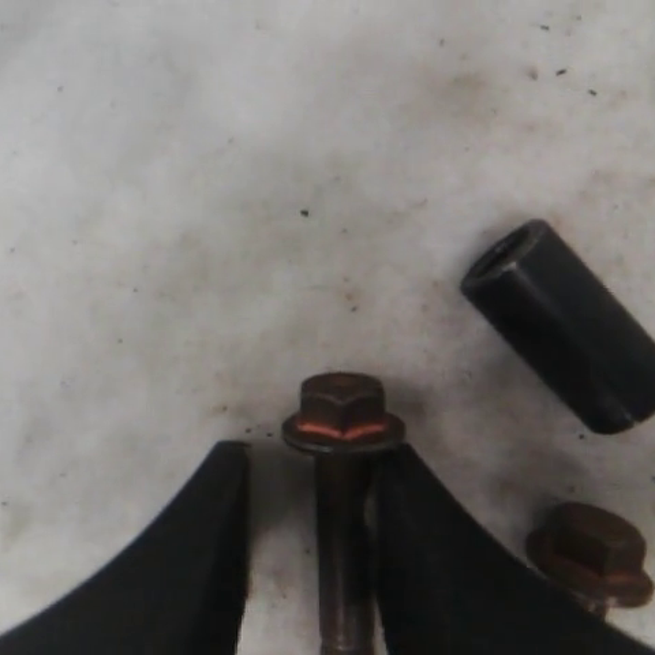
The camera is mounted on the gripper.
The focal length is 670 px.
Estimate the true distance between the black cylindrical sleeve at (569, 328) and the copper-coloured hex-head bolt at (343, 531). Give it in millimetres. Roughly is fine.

49 mm

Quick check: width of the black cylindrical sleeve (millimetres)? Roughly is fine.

17 mm

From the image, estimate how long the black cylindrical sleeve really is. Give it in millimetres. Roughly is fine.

36 mm

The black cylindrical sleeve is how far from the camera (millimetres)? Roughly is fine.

107 mm

